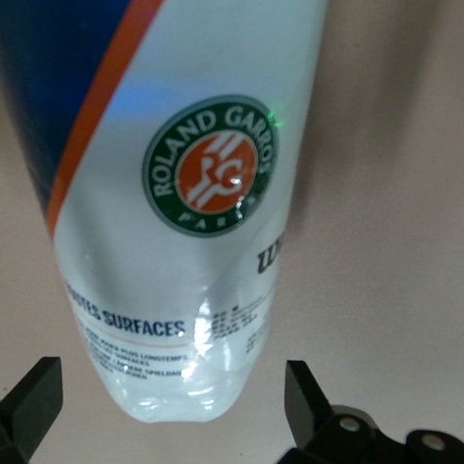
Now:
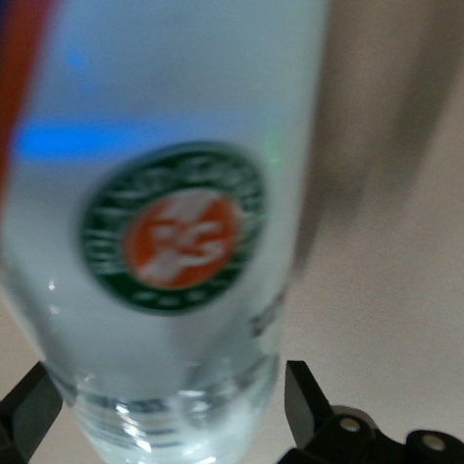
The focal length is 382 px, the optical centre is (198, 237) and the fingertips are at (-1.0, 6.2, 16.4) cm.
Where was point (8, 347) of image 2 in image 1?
[52, 317]
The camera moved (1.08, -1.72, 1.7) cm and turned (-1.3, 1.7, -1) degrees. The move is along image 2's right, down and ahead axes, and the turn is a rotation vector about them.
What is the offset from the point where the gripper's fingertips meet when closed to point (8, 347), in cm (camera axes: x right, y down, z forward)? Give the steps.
In image 1: (52, 317)
Lens distortion: small
With the camera's turn undone = (52, 317) rotated by (1.3, -1.7, 1) degrees = (38, 306)
Disparity in y = 306 - 347 = -41 px
Pixels from centre = 306 - 237 = 69 px
Depth = (focal length * move down - pixels from centre * move ahead) / disparity = (382 * (-1.72) - 69 * 1.7) / (-41) = (-657.04 - 117.3) / (-41) = -774.34 / (-41) = 18.9 cm
Right of the camera = (x - centre x) * depth / focal length = (8 - 198) * 18.9 / 382 = -9.4 cm
Down from the camera = (y - centre y) * depth / focal length = (347 - 237) * 18.9 / 382 = 5.4 cm
From the fingertips = (right, down, depth) - fingertips = (-9.4, 5.4, 18.9) - (-1.0, 6.2, 16.4) = (-8.4, -0.8, 2.5) cm
Would the fingertips close on that exact spot? no
